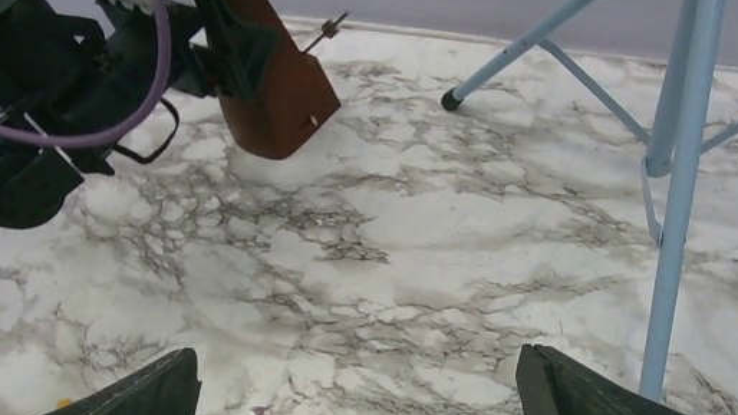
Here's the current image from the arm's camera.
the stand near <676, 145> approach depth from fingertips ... 186mm
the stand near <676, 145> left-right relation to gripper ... right
